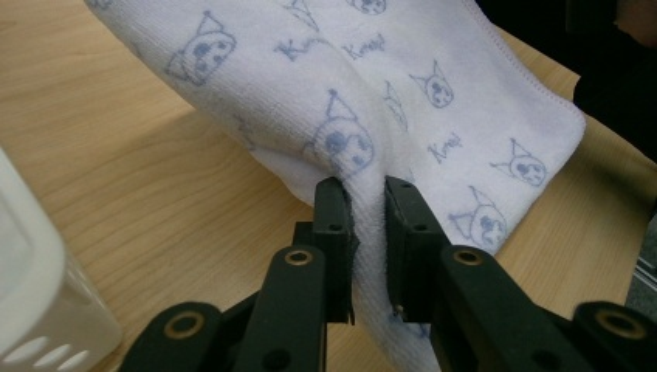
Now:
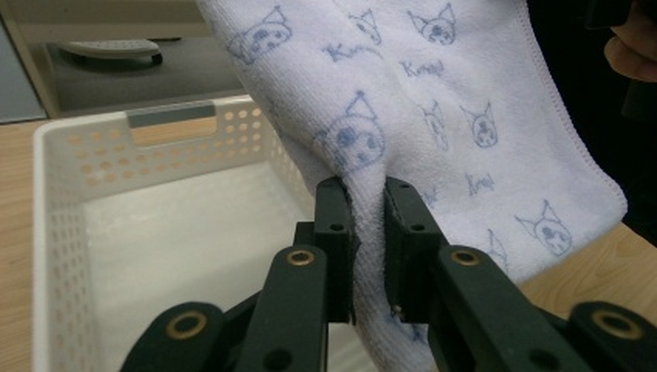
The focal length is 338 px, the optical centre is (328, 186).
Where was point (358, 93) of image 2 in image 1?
moved
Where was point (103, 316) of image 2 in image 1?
out of view
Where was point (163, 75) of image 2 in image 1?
out of view
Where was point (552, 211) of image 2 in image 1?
moved
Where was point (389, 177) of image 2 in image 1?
moved
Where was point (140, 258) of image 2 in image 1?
out of view
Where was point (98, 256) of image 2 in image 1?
out of view
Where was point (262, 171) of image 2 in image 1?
out of view
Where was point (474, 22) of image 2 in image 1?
out of view
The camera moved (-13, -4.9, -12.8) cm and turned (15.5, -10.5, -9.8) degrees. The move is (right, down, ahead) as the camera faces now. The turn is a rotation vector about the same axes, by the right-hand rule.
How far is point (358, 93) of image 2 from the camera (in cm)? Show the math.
Same point in image 1: it moved, so can't triangulate
Depth by eye ≈ 10.8 cm
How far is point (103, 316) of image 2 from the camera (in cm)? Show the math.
Same point in image 1: out of view, so can't triangulate
Depth by eye ≈ 24.8 cm
